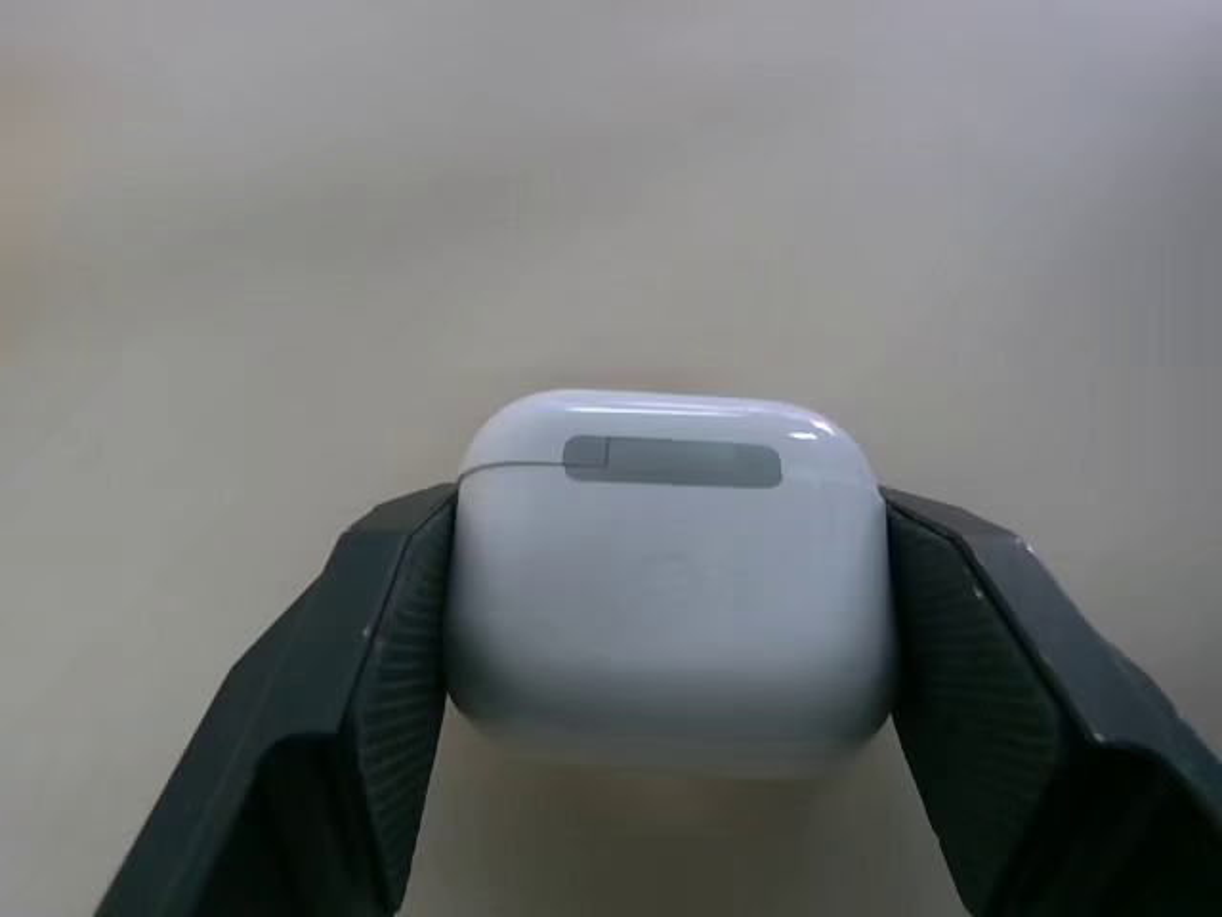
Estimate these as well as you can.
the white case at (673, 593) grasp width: 4.9cm
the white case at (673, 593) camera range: 8.1cm
